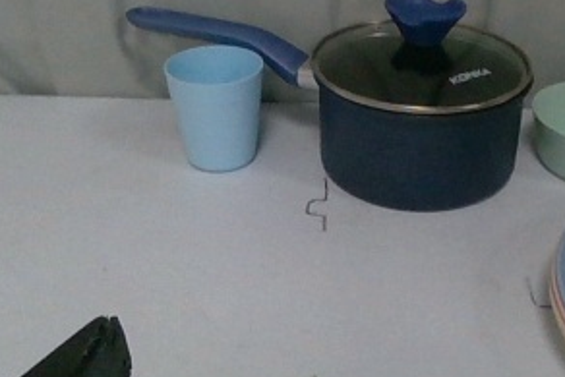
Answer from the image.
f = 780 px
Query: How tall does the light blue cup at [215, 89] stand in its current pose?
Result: 8 cm
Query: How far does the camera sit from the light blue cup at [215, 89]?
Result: 57 cm
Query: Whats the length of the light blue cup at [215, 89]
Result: 10 cm
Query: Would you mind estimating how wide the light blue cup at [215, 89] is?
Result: 6 cm
